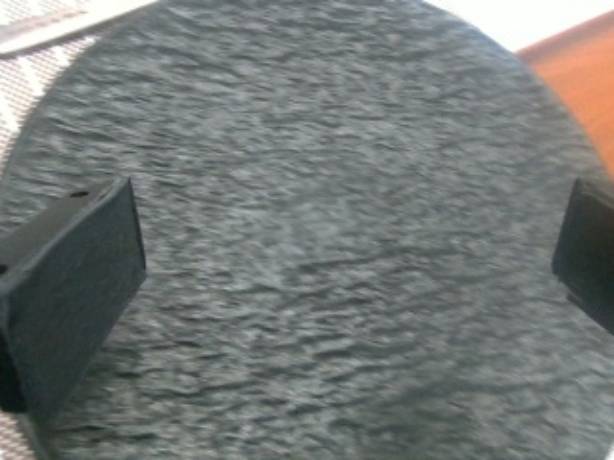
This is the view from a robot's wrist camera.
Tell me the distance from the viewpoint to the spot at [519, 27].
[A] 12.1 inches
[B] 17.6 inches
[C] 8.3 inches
C
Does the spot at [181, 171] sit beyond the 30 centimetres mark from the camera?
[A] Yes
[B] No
B
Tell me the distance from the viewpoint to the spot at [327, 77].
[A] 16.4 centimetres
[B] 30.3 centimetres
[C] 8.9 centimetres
A
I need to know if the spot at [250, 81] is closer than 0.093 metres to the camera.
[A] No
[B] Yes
A
